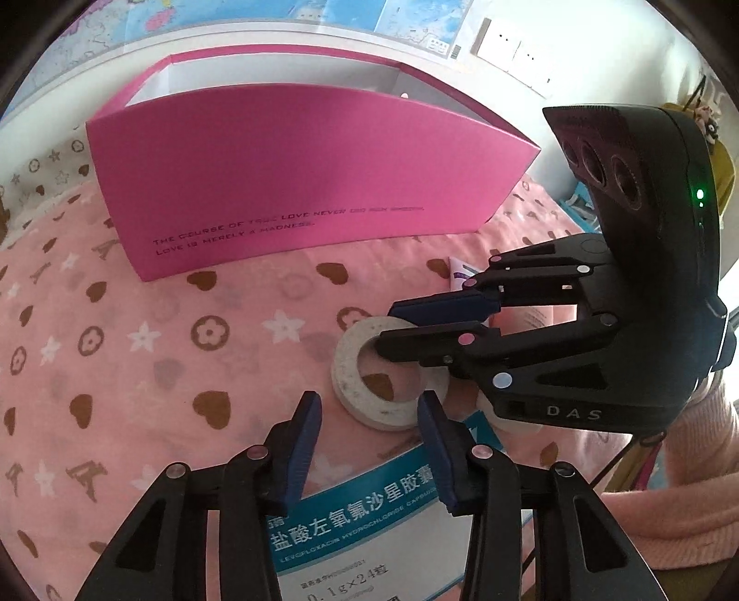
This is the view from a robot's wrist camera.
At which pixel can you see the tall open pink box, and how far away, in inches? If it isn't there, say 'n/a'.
(300, 176), 5 inches
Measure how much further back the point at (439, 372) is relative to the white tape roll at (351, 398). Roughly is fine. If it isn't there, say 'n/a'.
Approximately 1 inch.
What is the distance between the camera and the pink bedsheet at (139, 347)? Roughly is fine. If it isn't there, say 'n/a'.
Approximately 4 inches.
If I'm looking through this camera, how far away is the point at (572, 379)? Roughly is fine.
Approximately 3 inches.
